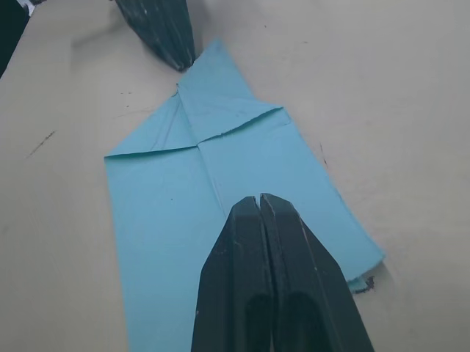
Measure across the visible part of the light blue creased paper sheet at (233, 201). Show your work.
Physical size ≈ 8.8 cm
Edges: (121, 278), (309, 149)
Size in pixels = √((309 - 121)² + (278 - 149)²) = 228 px
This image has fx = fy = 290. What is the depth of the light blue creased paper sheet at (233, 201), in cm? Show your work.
Distance = focal length × physical size / size in pixels = 290 × 8.8 / 228 = 11.2 cm
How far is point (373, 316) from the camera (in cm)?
8.8
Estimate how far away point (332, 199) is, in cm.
10.4
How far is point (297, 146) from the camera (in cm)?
12.1
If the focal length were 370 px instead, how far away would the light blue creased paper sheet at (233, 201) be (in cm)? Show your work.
Distance = focal length × physical size / size in pixels = 370 × 8.8 / 228 = 14.3 cm
